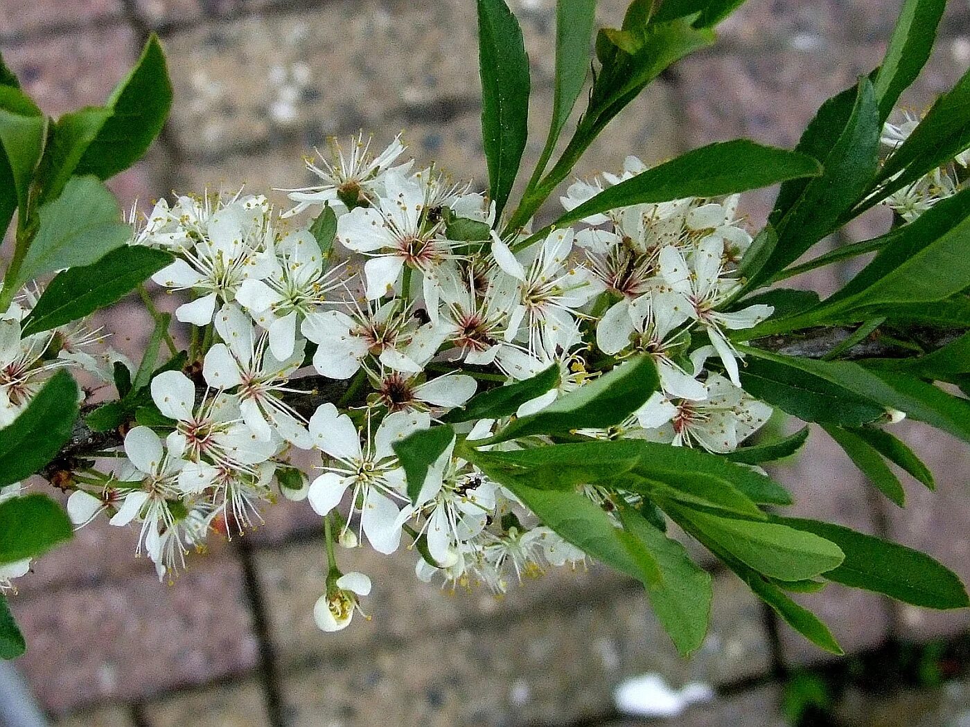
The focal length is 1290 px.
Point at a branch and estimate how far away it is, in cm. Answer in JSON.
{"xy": [339, 387], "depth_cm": 27.2}
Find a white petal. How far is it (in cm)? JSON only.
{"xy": [447, 390], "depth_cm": 25.5}
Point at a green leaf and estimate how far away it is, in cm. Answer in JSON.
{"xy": [700, 177], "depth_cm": 23.8}
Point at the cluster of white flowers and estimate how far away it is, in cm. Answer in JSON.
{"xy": [395, 363], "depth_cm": 24.8}
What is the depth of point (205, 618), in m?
0.566
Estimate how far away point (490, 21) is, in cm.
25.2
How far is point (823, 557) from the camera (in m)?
0.235
